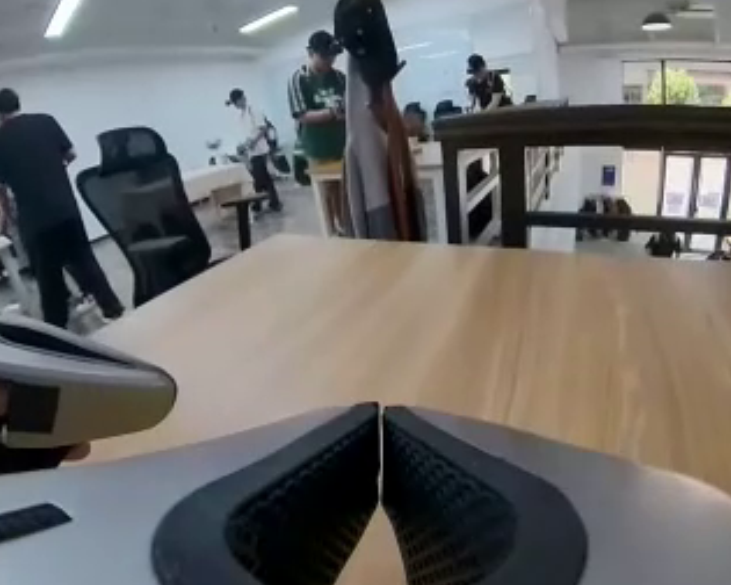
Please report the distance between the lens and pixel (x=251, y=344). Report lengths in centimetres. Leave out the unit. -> 51.1
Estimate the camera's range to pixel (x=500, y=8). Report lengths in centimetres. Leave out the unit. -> 363.9
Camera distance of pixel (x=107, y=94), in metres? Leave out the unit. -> 3.837
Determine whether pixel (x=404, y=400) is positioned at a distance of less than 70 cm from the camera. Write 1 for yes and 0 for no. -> 1
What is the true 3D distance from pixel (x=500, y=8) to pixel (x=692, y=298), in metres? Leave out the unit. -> 5.283
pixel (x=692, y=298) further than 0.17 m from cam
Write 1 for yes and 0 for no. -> 1
